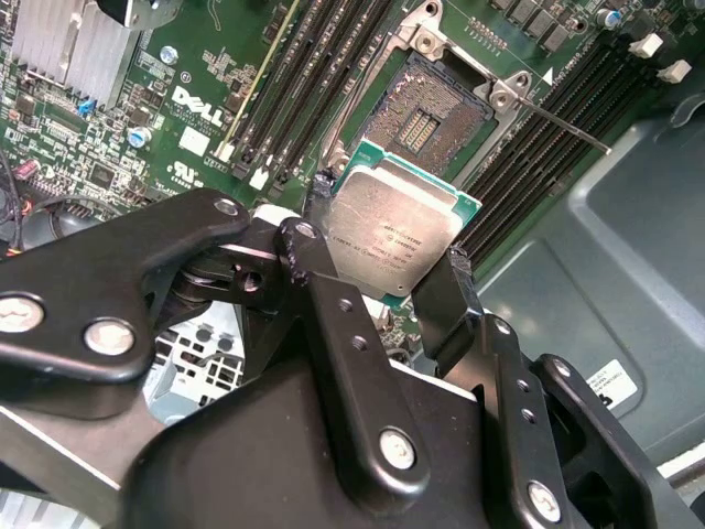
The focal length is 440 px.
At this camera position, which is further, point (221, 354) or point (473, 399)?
point (221, 354)

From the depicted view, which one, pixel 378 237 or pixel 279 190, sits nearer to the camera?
pixel 378 237

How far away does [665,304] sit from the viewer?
167mm

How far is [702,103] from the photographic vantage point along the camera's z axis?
0.193 metres

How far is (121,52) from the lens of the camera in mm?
195

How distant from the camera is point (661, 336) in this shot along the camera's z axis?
6.36 inches

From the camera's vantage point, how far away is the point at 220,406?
2.53 inches

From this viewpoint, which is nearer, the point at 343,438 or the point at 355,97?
the point at 343,438

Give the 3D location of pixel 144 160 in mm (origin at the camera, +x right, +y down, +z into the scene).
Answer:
(-111, -55, 233)

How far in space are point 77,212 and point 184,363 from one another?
0.115 meters

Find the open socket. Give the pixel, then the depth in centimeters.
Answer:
(424, 117), 21.9 centimeters

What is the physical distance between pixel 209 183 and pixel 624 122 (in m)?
0.222

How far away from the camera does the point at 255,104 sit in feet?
0.701

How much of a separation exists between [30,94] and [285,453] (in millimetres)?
241

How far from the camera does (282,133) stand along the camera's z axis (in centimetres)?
22.2

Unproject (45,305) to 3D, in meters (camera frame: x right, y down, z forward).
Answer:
(-0.043, 0.006, 0.060)

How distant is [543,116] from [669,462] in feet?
0.516

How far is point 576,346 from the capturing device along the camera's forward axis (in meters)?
0.192
